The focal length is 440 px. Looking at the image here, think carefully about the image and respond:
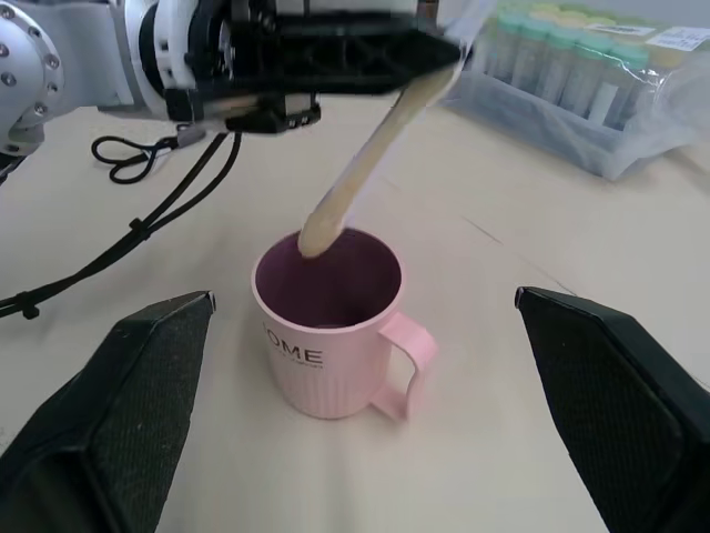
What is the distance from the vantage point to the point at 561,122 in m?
0.469

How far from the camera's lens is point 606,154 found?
0.447 meters

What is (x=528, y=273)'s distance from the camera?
0.362 meters

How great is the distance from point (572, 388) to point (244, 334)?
259 mm

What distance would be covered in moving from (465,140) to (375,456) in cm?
39.6

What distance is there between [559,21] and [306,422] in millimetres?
498

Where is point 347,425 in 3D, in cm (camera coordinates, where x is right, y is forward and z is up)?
(-0.1, 26.5, -9.8)

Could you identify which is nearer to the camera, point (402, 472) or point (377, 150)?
point (377, 150)

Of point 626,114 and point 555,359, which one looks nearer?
point 555,359

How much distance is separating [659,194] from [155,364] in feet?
1.709

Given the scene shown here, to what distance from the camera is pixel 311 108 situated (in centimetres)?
21.4

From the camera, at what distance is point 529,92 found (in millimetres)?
518

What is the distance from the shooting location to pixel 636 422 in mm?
63

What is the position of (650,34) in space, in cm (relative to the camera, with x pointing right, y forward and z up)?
(29.2, 42.2, 22.2)

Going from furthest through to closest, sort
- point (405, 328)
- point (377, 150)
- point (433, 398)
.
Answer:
point (433, 398) > point (405, 328) > point (377, 150)

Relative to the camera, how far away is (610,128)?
17.00 inches

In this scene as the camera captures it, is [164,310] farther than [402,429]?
No

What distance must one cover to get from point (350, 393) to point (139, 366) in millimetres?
194

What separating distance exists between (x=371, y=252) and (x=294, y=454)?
125mm

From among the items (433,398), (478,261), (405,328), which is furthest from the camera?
(478,261)

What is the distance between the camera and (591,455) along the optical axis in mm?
73

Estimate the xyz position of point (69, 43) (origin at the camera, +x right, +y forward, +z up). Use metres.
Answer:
(-0.119, 0.184, 0.093)

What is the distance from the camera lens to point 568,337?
8.1cm
